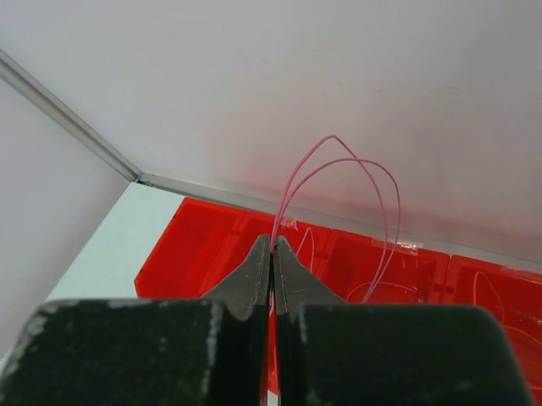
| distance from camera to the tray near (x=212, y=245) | 20.8 inches. |
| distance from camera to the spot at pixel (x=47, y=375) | 1.2 inches. |
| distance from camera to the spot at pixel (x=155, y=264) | 18.3 inches. |
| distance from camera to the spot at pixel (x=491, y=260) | 14.5 inches. |
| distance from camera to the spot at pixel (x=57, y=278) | 26.9 inches. |
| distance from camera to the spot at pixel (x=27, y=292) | 25.3 inches. |
